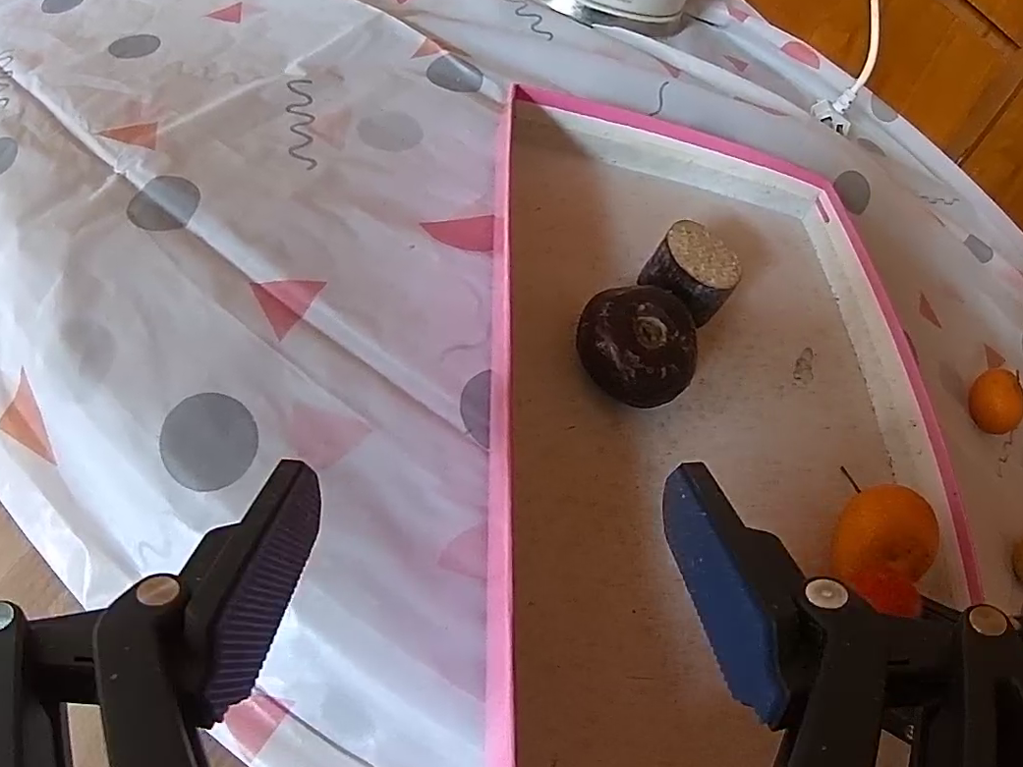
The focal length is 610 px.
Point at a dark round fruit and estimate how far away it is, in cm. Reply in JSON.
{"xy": [639, 330], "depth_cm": 19.5}
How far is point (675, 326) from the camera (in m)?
0.20
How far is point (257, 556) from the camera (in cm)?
8.2
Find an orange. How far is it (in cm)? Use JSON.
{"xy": [884, 525], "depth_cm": 16.0}
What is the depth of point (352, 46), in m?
0.30
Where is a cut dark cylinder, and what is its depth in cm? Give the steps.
Location: (693, 264)
Edges: (658, 245), (728, 296)
Size in pixels = sqrt((728 - 658)**2 + (296 - 245)**2) = 87 px
Physical size ~ 3.3 cm
Depth = focal length * physical size / size in pixels = 610 * 3.3 / 87 = 23.1 cm
